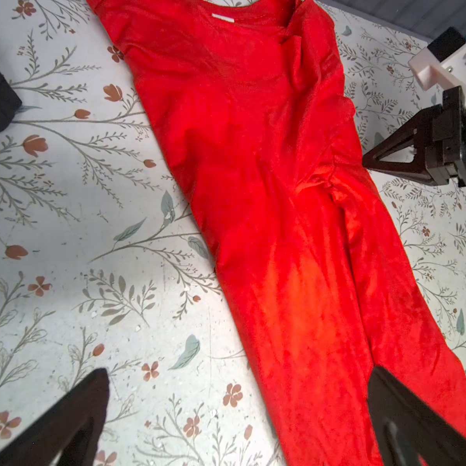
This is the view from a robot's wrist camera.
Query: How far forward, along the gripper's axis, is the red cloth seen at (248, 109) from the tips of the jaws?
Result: ~23.2 centimetres
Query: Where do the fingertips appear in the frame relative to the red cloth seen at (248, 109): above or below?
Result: below
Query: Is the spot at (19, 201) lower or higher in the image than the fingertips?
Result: higher
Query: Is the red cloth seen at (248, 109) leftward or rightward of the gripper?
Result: right
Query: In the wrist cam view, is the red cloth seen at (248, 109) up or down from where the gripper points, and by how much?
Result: up by 7.3 centimetres
